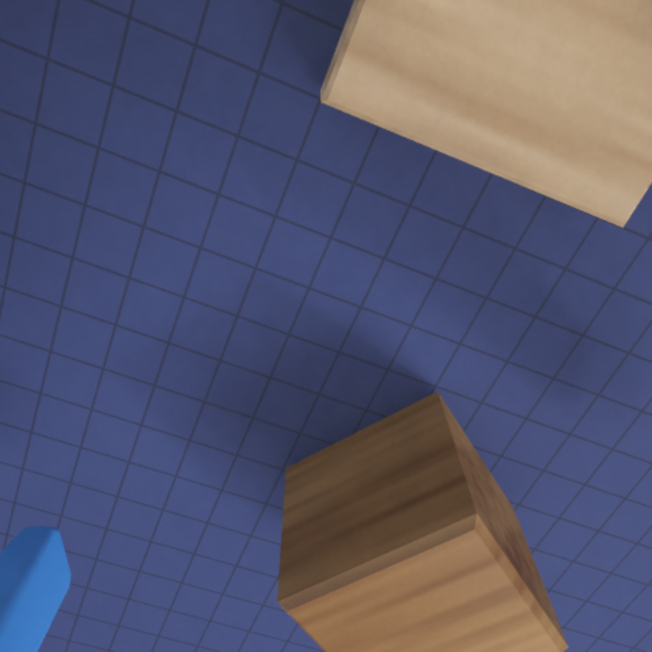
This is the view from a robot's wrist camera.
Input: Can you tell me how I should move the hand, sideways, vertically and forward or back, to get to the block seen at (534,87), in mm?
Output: Right 13 mm, up 67 mm, forward 7 mm.
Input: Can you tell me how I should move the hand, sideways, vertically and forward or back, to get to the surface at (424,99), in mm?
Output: Right 0 mm, up 66 mm, forward 7 mm.
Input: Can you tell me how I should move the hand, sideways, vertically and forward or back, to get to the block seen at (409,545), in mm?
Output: Right 0 mm, up 9 mm, back 8 mm.
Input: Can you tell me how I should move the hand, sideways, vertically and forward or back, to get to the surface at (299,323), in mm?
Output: Left 16 mm, up 28 mm, forward 22 mm.
